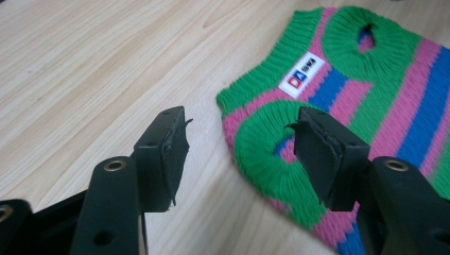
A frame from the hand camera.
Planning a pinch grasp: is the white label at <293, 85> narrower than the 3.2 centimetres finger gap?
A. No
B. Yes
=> B
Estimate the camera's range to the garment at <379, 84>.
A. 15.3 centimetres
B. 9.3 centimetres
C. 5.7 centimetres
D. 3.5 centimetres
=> A
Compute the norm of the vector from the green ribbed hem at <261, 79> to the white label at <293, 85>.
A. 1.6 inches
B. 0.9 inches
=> B
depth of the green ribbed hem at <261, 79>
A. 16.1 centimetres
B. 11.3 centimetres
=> A
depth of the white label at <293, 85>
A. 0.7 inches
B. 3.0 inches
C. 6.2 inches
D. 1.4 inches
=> C
